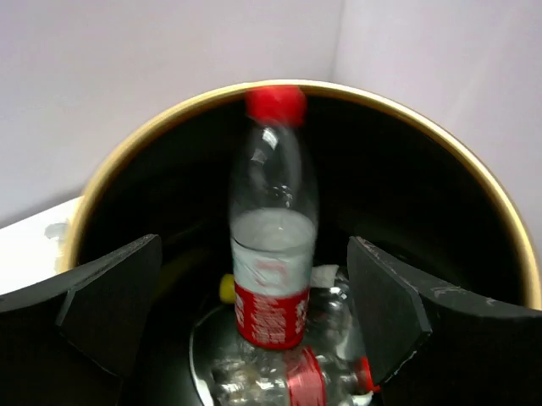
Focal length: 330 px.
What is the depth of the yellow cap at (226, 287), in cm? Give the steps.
Actual size ≈ 3.2 cm
Endpoints: (226, 273), (226, 303)
Apparent size = 303 - 273 = 30 px
Distance from the camera = focal length × actual size / apparent size = 330 × 3.2 / 30 = 35.2 cm
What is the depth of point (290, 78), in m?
0.577
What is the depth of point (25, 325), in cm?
6.8
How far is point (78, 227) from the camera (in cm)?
16.8
